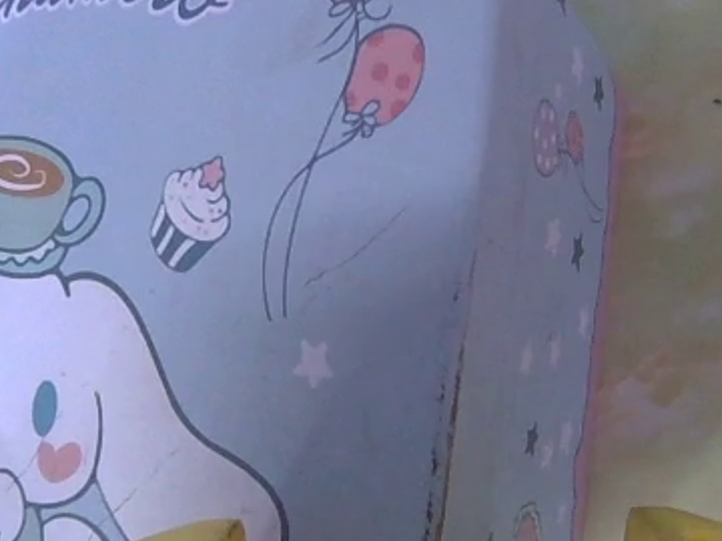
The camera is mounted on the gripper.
The camera sees the cartoon tin at (173, 263) at a depth of 4.5 in.
Relative to the camera, the spot at (177, 463) sits at a depth of 4.3 in.
Along the camera's viewing axis, the spot at (81, 351) is 4.8 in out.
As the crow flies, the spot at (219, 435) to the cartoon tin at (173, 263) is 1.0 in.
Taking depth into account, the spot at (390, 421) and the spot at (81, 469) are 2.1 in apart.
The spot at (576, 91) sits 5.0 in from the camera.
Seen from the camera, the spot at (219, 435) lies at a depth of 4.2 in.
